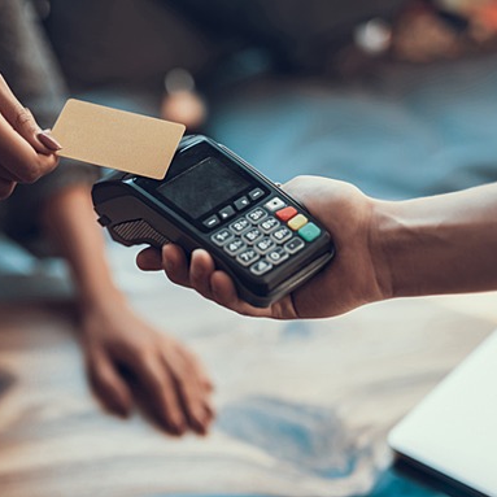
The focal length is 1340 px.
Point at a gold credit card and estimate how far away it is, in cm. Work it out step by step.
Location: (117, 139)
Edge pixels: (55, 125), (175, 151)
Size in pixels = sqrt((175 - 55)^2 + (151 - 125)^2) = 123 px
Actual size: about 8.2 cm
Depth = focal length * actual size / size in pixels = 1340 * 8.2 / 123 = 89.3 cm
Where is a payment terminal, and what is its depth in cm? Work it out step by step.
Location: (219, 218)
Edge pixels: (103, 179), (328, 260)
Size in pixels = sqrt((328 - 103)^2 + (260 - 179)^2) = 239 px
Actual size: about 16.4 cm
Depth = focal length * actual size / size in pixels = 1340 * 16.4 / 239 = 91.9 cm
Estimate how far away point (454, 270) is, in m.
0.968
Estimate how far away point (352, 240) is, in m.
0.968
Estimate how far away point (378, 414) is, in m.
1.043
